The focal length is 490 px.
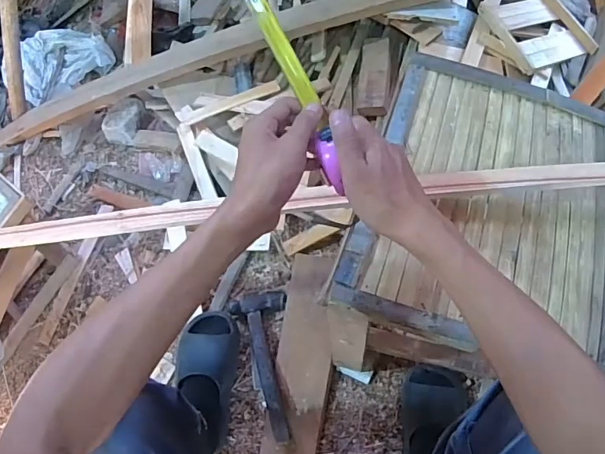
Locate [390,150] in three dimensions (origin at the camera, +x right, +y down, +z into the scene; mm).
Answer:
(72, -63, 390)

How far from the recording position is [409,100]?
0.625 m

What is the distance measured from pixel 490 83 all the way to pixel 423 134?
5.99 inches

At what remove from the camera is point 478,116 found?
2.025 ft

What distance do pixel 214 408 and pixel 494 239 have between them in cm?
51.7

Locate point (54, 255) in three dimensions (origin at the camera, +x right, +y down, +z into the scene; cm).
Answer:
(-51.0, 5.7, 90.1)

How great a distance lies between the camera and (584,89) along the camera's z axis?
75.3 centimetres

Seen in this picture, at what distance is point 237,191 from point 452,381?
56.0 centimetres

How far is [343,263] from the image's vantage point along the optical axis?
1.717 feet

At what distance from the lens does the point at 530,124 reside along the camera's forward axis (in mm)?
610

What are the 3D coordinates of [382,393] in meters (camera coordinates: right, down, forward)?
(0.137, 0.289, 0.798)

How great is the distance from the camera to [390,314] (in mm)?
491

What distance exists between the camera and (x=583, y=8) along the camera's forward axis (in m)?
1.016

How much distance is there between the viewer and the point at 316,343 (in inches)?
32.21

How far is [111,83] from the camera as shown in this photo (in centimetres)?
99.1
